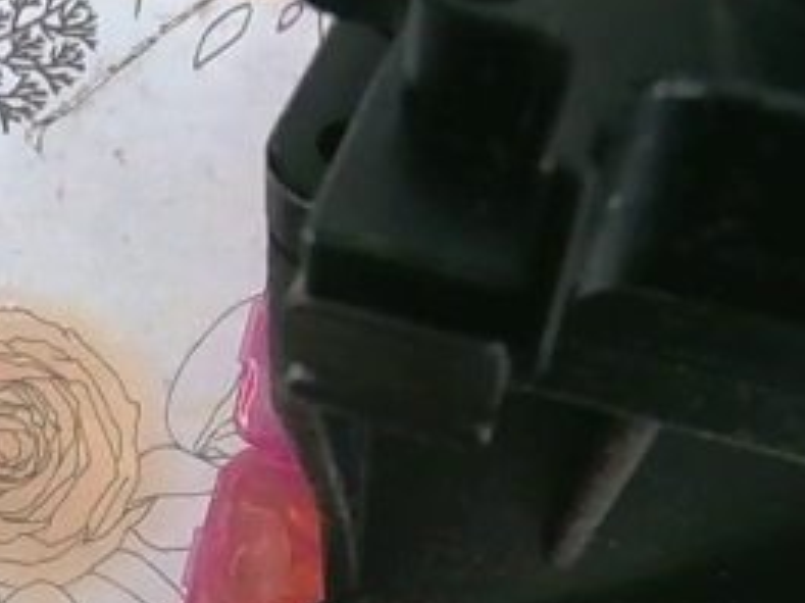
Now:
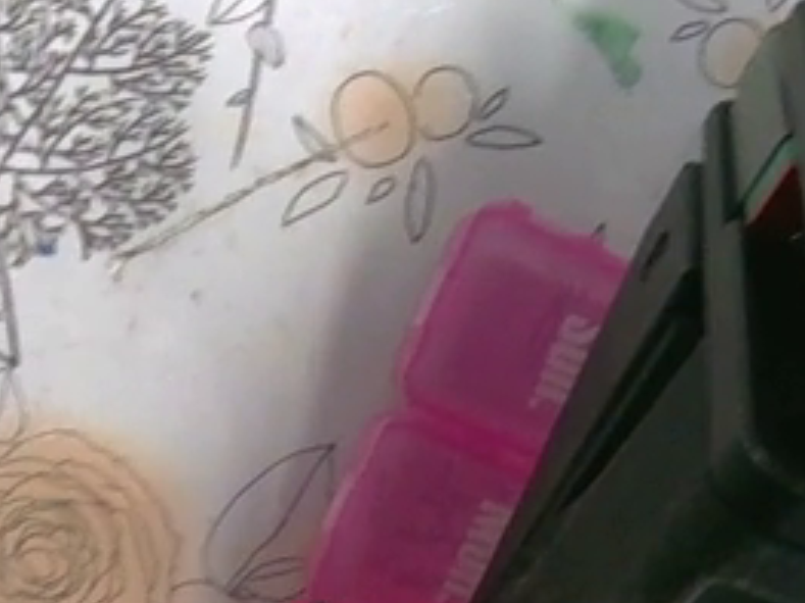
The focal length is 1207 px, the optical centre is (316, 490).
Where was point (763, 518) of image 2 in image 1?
moved
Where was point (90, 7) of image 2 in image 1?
out of view
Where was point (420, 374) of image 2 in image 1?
hidden
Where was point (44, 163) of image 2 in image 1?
out of view
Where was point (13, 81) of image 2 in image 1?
out of view
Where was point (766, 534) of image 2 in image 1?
moved
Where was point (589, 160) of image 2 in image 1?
out of view
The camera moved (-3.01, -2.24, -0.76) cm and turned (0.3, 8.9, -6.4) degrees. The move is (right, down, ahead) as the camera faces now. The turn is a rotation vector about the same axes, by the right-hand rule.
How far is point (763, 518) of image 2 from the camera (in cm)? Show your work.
Same point in image 1: it moved, so can't triangulate
Depth ~ 7.9 cm
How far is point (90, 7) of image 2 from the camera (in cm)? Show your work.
Same point in image 1: out of view, so can't triangulate
Depth ~ 15.7 cm
